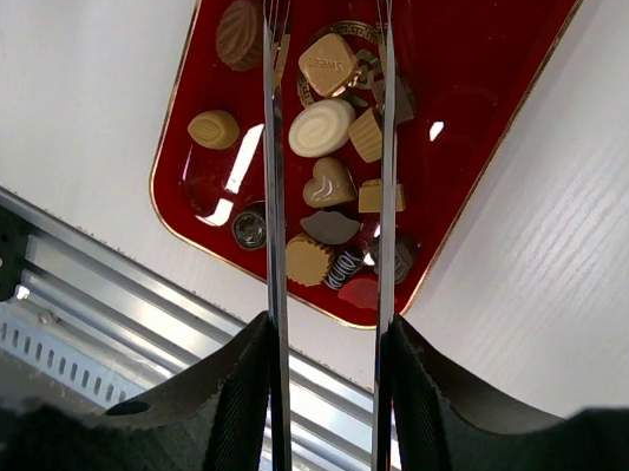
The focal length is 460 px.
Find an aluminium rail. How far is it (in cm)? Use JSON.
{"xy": [137, 329], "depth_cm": 32.9}
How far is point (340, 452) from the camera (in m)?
0.32
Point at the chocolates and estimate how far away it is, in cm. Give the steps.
Position in the image: (323, 125)
Edges: (291, 146), (354, 110)
Apparent span = sqrt((354 - 291)^2 + (146 - 110)^2) = 73 px
True span: about 3.8 cm
Depth = focal length * true span / apparent span = 460 * 3.8 / 73 = 23.9 cm
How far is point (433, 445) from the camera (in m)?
0.07
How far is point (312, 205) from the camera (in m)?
0.26
